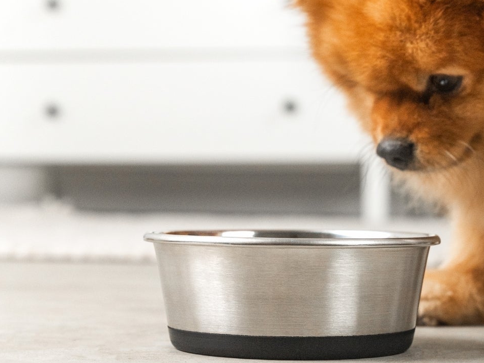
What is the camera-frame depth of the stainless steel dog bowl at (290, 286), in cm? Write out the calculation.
Opposite edges: (144, 238), (439, 238)
True size parallel to the image plane ≈ 30.7 cm
Apparent size = 439 − 144 = 295 px
Focal length ≈ 980 px
Distance = focal length × true size / apparent size = 980 × 30.7 / 295 = 102.0 cm
